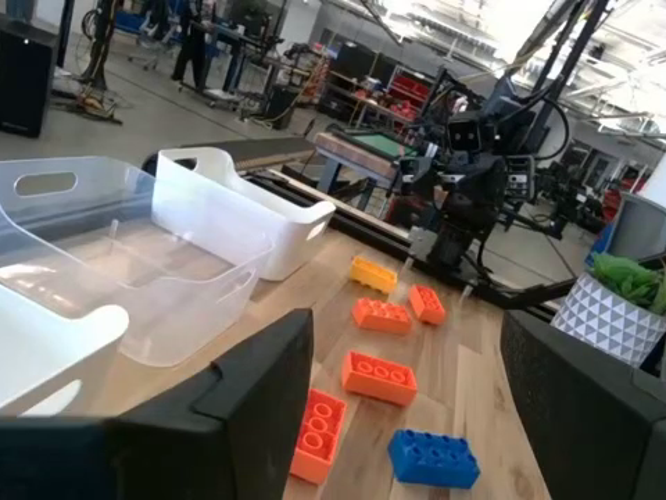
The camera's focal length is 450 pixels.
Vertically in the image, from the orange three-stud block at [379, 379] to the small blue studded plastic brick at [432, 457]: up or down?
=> Down.
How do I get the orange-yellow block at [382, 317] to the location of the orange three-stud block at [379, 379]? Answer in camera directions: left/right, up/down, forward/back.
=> 0.4 cm left, 3.8 cm down, 11.3 cm back.
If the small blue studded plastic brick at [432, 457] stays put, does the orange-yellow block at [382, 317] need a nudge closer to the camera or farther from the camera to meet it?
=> Closer.
